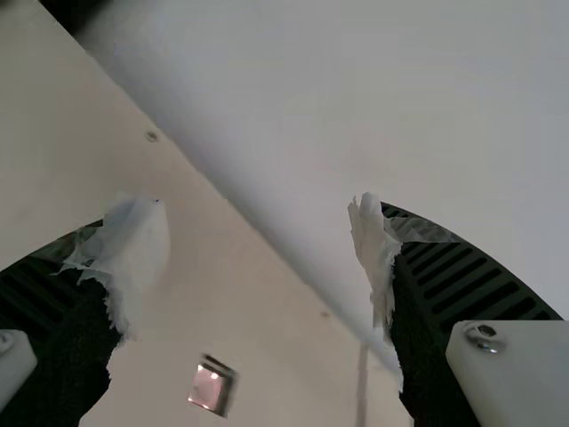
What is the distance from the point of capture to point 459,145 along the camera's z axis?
0.45 meters

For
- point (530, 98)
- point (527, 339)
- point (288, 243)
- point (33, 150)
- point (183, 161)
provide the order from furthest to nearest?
1. point (288, 243)
2. point (183, 161)
3. point (530, 98)
4. point (33, 150)
5. point (527, 339)

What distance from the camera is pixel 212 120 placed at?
479 millimetres

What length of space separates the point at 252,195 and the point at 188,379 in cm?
28.0

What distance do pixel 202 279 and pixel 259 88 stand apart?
26.7 centimetres

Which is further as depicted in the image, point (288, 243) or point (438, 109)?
point (288, 243)

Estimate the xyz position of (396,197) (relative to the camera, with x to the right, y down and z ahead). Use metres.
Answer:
(0.171, -0.015, 0.530)

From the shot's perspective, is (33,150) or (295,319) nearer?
(33,150)

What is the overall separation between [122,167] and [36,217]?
0.11 metres

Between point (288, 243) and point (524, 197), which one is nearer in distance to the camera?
point (524, 197)

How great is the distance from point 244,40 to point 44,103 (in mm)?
220

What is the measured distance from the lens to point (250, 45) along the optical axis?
1.330 ft

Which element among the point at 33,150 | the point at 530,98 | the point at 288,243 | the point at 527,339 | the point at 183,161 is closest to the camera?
the point at 527,339

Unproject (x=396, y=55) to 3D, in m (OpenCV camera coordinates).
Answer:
(0.127, -0.172, 0.391)

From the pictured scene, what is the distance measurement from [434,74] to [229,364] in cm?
46.4

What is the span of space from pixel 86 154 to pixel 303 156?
277 mm

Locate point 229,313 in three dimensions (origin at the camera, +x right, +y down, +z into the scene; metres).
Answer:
(-0.082, 0.158, 0.516)

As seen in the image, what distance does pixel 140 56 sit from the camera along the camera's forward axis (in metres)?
0.43

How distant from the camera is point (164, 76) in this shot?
442mm

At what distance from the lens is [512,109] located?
40.8cm

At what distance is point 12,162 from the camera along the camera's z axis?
0.974ft

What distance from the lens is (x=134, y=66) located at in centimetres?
43.7

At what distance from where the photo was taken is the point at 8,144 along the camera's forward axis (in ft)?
0.97
